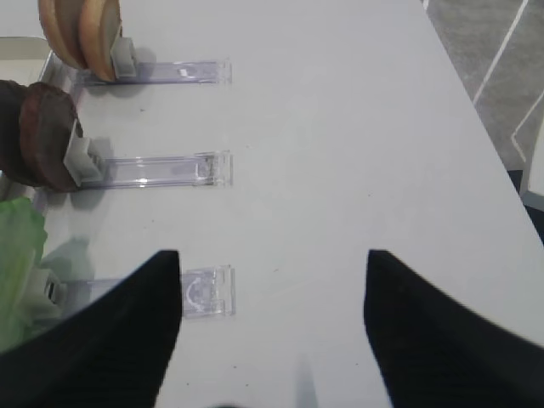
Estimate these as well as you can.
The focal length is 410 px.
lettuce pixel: 17,263
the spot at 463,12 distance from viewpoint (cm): 200.1
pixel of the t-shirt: T-shirt not found.
